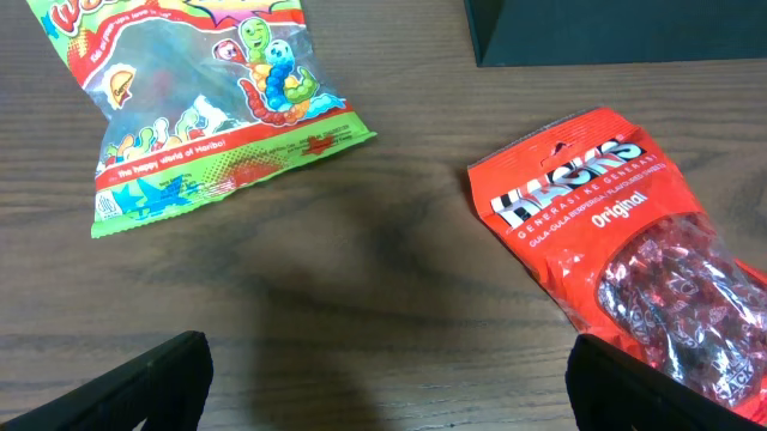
(1) What's the fingertip-to-target distance if the target is the packet located at (587, 202)? Give it in meters. Tell me briefly.
Solution: That's about 0.139 m.
